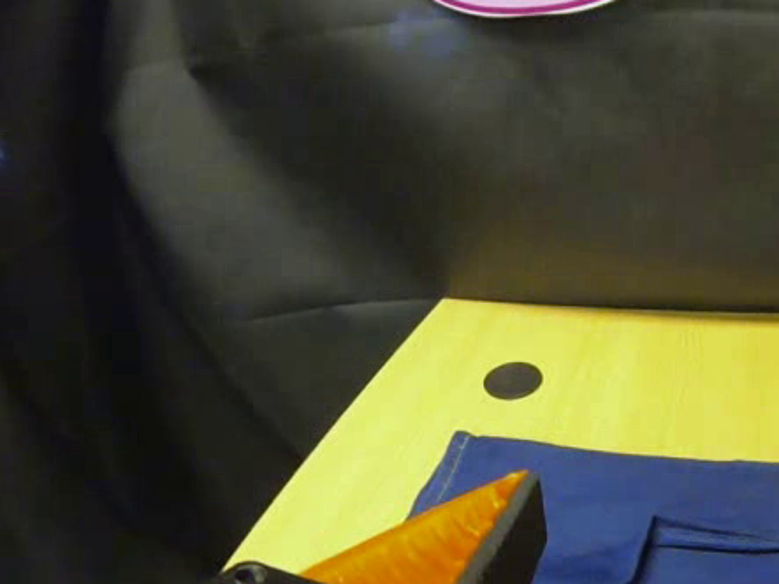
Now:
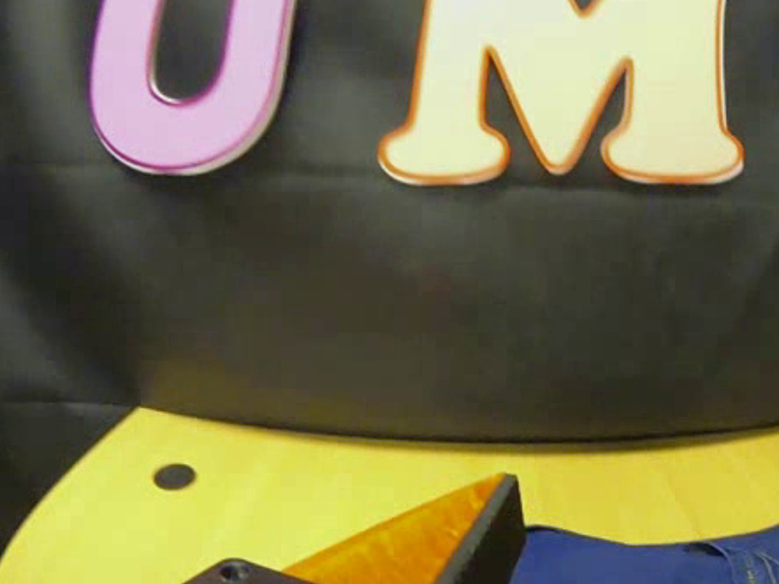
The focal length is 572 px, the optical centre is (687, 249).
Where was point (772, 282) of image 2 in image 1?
out of view
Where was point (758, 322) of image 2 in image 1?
out of view
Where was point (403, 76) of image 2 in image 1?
out of view
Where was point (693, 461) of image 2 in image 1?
out of view
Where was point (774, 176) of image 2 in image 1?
out of view
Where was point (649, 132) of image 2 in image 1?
out of view
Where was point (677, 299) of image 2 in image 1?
out of view
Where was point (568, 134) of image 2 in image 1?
out of view
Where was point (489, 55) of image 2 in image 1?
out of view
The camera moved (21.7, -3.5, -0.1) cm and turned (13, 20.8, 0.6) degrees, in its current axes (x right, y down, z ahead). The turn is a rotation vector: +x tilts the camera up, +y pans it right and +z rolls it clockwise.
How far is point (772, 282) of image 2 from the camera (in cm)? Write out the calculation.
Match in image 1: out of view, so can't triangulate
Depth ≈ 63.3 cm
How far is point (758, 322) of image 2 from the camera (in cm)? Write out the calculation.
Match in image 1: out of view, so can't triangulate
Depth ≈ 64.6 cm
